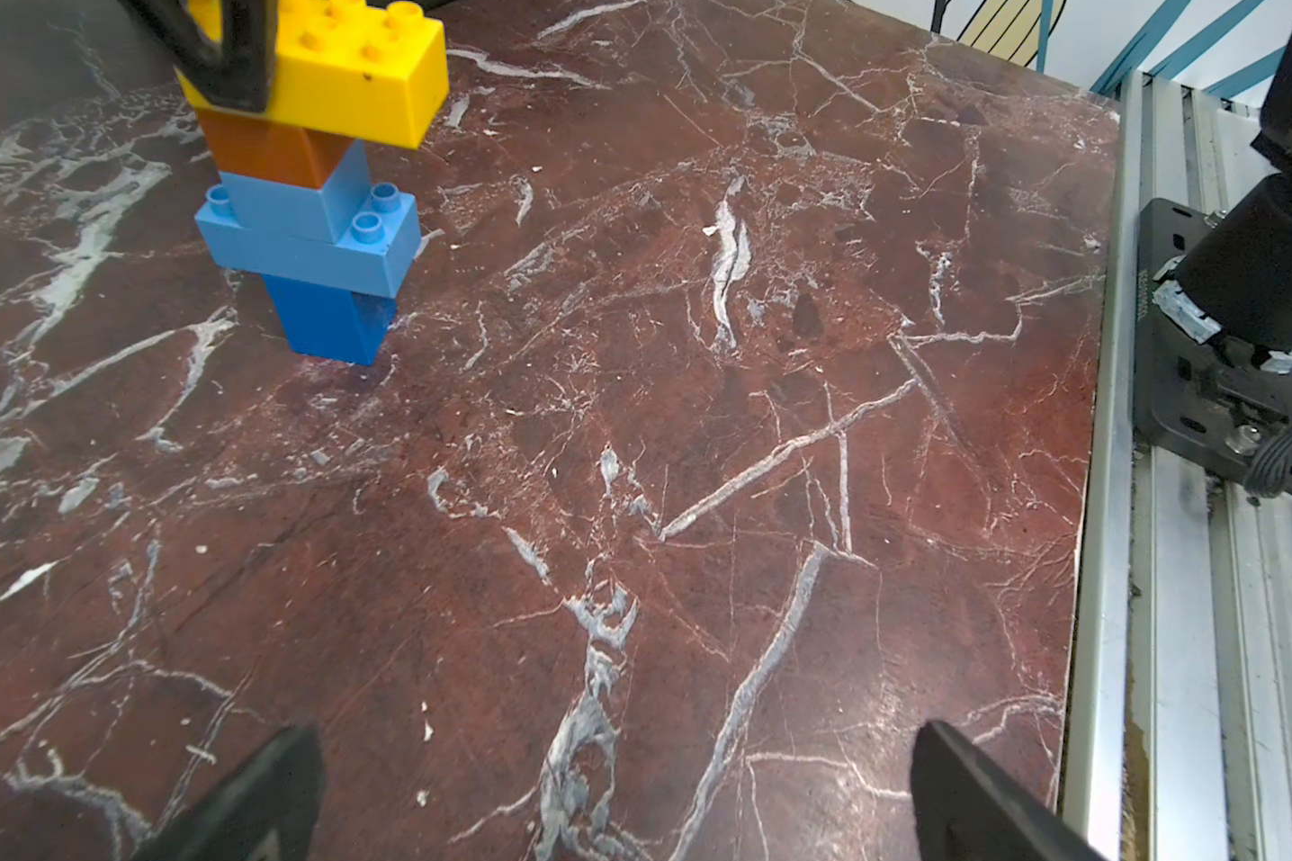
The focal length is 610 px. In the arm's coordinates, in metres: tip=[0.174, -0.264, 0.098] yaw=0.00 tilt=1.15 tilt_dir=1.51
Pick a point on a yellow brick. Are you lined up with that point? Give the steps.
Yellow brick: at (363, 78)
Going straight down, the gripper lands at: (568, 818)
Gap right in the picture ~ -0.067 m
Gap up in the picture ~ 0.138 m
Picture right, in the arm's axes = (cos(yaw), sin(yaw)) = (cos(0.00), sin(0.00)) = (1.000, 0.000)
Picture up, in the arm's axes = (-sin(yaw), cos(yaw)) = (0.000, 1.000)
Move = gap right * picture right + gap up * picture up = -0.067 * (1.000, 0.000) + 0.138 * (0.000, 1.000) = (-0.067, 0.138) m
New position = tip + move = (0.174, -0.264) + (-0.067, 0.138) = (0.107, -0.126) m
Distance to move = sqrt((-0.067)**2 + 0.138**2) = 0.153 m
Lined up (within 0.02 m)? 0.153 >= 0.02, so no
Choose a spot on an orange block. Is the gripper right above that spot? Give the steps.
Orange block: at (261, 149)
Going straight down, the gripper lands at: (568, 818)
Gap right in the picture ~ -0.102 m
Gap up in the picture ~ 0.144 m
Picture right, in the arm's axes = (cos(yaw), sin(yaw)) = (cos(0.00), sin(0.00)) = (1.000, 0.000)
Picture up, in the arm's axes = (-sin(yaw), cos(yaw)) = (0.000, 1.000)
Move = gap right * picture right + gap up * picture up = -0.102 * (1.000, 0.000) + 0.144 * (0.000, 1.000) = (-0.102, 0.144) m
New position = tip + move = (0.174, -0.264) + (-0.102, 0.144) = (0.072, -0.120) m
Distance to move = sqrt((-0.102)**2 + 0.144**2) = 0.176 m
Lined up (within 0.02 m)? 0.176 >= 0.02, so no
